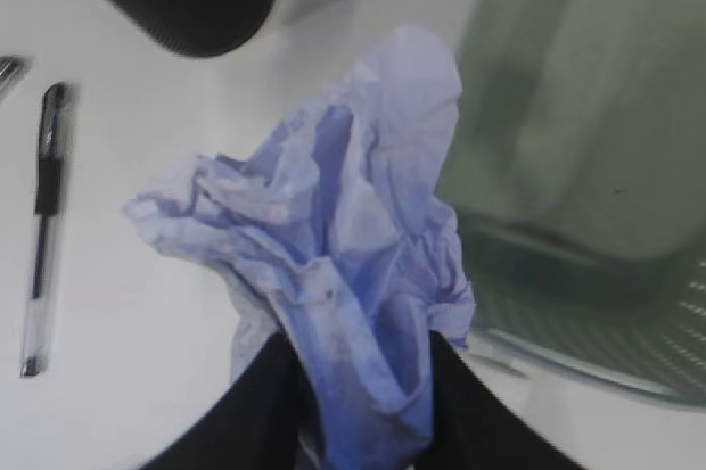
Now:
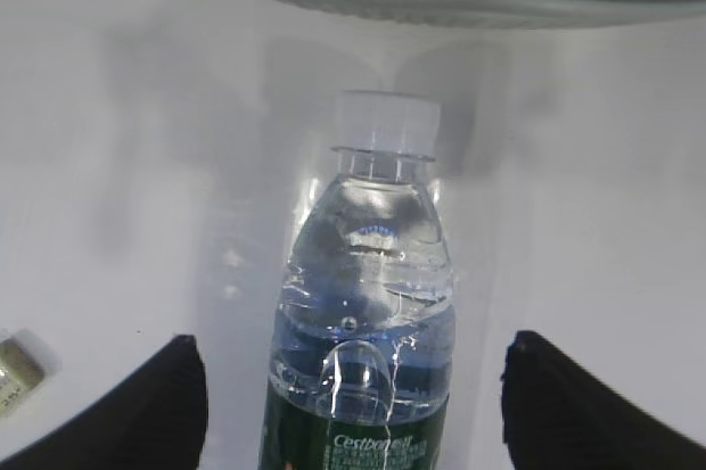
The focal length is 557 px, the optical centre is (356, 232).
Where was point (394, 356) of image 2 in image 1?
out of view
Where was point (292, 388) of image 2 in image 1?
out of view
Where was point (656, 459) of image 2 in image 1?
on the gripper
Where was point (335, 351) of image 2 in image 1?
out of view
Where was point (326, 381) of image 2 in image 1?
out of view
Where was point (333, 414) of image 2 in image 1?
out of view
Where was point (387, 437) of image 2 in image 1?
out of view
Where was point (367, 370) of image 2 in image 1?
out of view
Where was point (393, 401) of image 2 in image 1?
out of view
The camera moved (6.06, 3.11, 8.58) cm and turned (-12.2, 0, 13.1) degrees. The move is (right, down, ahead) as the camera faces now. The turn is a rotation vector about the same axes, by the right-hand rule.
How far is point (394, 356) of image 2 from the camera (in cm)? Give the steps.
Same point in image 1: out of view, so can't triangulate
Depth by eye: about 16.2 cm
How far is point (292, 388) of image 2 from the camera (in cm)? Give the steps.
Same point in image 1: out of view, so can't triangulate
Depth by eye: about 16.9 cm
